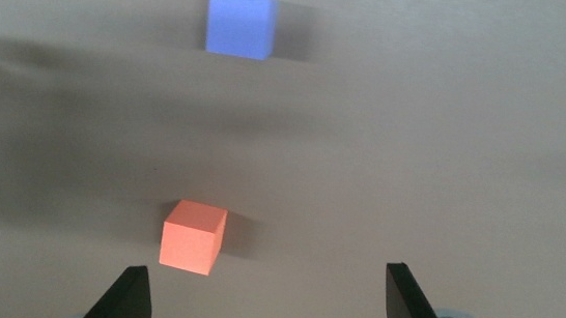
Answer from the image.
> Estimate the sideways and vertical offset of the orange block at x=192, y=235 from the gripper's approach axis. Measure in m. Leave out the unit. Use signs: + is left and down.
0.107, 0.105
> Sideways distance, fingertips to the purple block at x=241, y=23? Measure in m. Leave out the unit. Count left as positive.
0.040
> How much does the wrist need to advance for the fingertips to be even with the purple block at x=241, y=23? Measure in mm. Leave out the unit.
248
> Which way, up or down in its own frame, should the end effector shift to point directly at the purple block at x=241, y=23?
up
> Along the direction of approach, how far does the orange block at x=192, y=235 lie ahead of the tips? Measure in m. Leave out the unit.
0.299
